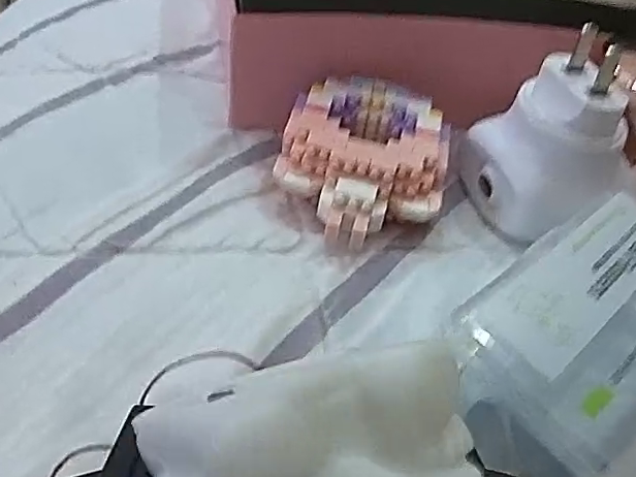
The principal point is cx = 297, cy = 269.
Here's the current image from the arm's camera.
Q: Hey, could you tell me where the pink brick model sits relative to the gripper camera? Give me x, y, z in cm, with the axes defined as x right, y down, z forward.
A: (2.4, -3.3, 18.8)
